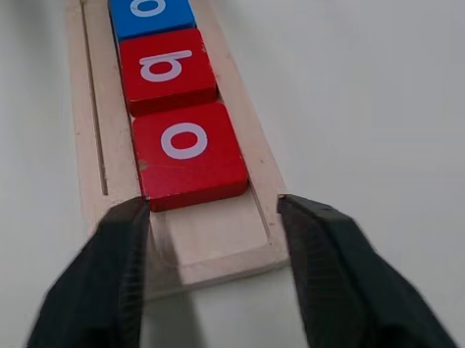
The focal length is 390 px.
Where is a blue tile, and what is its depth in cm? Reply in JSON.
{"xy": [154, 6], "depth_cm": 15.1}
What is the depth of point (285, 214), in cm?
9.0
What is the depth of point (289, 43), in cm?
15.8
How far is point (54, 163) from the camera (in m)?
0.135
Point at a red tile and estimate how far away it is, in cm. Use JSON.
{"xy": [188, 157], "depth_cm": 11.7}
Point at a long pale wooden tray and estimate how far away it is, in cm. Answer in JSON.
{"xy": [224, 240], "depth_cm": 11.2}
